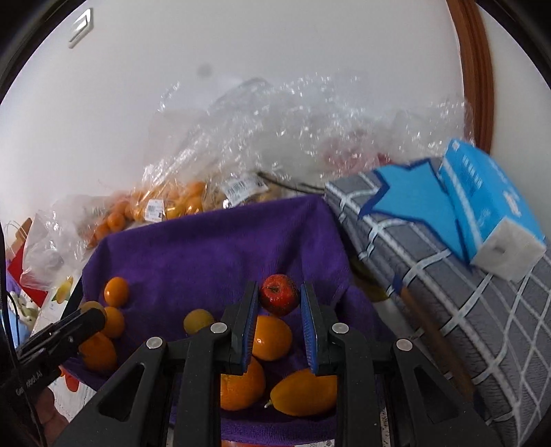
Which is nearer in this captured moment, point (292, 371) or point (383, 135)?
point (292, 371)

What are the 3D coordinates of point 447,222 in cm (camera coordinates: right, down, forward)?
(16.0, -1.1, 15.5)

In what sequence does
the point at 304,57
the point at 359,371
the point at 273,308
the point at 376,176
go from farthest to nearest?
the point at 304,57, the point at 376,176, the point at 273,308, the point at 359,371

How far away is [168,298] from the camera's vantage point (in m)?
0.187

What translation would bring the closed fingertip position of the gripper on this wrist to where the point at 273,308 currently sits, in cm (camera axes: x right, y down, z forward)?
(-0.4, 0.5, -1.6)

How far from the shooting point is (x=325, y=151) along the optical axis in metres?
0.283

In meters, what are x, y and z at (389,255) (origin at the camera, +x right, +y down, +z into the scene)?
(0.076, 0.015, 0.133)

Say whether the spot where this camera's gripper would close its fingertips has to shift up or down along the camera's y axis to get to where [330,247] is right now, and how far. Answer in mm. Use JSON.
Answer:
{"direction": "up", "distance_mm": 26}

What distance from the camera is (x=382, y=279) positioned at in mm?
150

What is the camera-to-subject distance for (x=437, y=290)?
0.319 ft

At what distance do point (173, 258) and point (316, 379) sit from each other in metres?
0.210

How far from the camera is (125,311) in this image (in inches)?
7.05

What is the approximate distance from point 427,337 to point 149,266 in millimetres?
293

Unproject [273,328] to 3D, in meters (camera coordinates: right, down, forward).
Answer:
(-0.004, 0.059, 0.123)

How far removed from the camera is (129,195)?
0.363 metres

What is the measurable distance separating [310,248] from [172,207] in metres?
0.218

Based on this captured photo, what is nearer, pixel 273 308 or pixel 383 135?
pixel 273 308

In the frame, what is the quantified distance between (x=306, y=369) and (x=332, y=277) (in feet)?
0.214

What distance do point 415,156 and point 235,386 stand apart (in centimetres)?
35.5

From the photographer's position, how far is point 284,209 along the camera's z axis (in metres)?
0.217

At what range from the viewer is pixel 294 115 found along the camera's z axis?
289 mm

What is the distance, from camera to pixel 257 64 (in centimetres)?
25.8

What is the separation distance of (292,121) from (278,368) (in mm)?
313

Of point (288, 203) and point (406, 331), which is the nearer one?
point (406, 331)

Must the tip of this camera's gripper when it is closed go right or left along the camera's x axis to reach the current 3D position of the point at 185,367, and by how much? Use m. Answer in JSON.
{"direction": "left", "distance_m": 0.031}

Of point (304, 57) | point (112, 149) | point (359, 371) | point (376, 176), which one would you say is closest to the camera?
point (359, 371)

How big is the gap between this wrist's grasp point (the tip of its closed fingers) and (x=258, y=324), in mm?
26
